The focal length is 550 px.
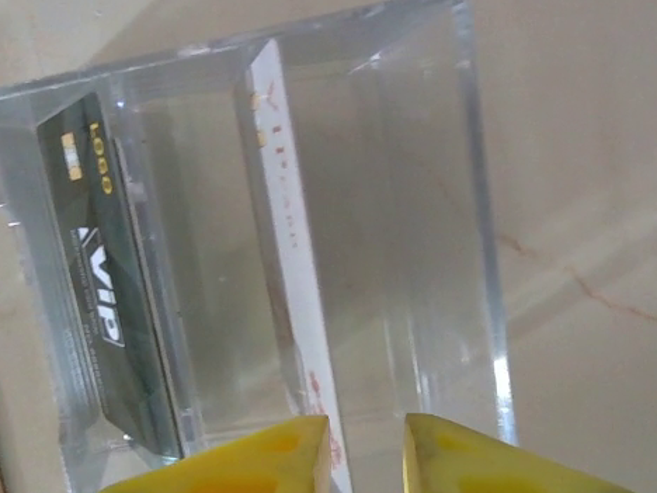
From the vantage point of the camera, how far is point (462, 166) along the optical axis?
0.152 metres

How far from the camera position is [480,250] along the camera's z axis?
0.155m

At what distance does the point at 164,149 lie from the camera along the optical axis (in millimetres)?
159

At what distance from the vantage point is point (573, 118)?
0.147 metres

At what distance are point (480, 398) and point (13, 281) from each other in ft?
0.474

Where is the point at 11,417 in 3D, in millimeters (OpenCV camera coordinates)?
(-99, 54, 178)

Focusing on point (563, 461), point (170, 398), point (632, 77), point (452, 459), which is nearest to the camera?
point (452, 459)

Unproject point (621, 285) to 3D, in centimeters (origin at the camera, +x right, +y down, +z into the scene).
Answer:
(8.4, 1.1, 15.4)

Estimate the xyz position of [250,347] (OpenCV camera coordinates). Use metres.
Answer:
(-0.023, 0.030, 0.167)

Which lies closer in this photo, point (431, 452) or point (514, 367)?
point (431, 452)

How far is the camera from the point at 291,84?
152 mm

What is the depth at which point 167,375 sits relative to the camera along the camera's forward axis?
122mm

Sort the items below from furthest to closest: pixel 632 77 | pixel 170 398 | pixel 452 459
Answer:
pixel 632 77
pixel 170 398
pixel 452 459

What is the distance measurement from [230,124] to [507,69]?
7.8 cm

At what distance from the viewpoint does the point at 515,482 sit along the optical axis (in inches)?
2.72

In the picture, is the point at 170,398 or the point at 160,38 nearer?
the point at 170,398

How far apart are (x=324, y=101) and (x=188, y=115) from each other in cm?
3.9

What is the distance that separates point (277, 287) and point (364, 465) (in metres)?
0.062

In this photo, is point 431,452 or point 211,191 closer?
point 431,452

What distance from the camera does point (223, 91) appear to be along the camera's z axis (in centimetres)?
15.5

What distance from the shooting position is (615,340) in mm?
156

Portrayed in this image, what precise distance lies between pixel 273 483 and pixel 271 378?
0.100 meters

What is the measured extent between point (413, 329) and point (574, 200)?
59 millimetres
